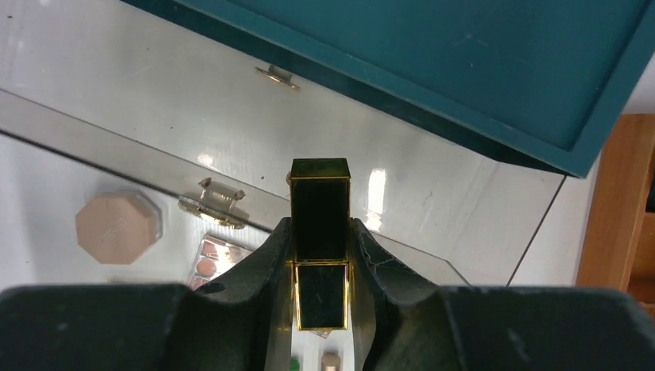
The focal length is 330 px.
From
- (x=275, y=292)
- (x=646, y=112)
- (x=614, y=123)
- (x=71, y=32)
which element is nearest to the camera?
(x=275, y=292)

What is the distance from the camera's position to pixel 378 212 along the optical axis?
330 millimetres

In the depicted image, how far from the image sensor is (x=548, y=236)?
13.46 inches

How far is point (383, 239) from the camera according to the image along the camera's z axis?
0.336m

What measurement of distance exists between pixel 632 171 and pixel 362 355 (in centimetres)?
33.8

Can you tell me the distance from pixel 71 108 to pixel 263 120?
0.173 m

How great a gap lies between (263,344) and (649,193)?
366 millimetres

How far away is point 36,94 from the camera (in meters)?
0.297

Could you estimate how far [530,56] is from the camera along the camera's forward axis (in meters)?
0.148

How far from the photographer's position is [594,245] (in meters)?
0.331

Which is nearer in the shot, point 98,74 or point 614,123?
point 614,123

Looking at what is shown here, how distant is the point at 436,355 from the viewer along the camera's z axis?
41mm

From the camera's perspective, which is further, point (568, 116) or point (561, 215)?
point (561, 215)

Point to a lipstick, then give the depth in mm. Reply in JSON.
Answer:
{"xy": [320, 194], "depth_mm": 123}

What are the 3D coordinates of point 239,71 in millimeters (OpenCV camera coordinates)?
(-77, -104, 300)

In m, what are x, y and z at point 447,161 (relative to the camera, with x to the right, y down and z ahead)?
(0.118, -0.024, 0.323)

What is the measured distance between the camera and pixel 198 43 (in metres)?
0.294

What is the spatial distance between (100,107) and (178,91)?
0.236 ft
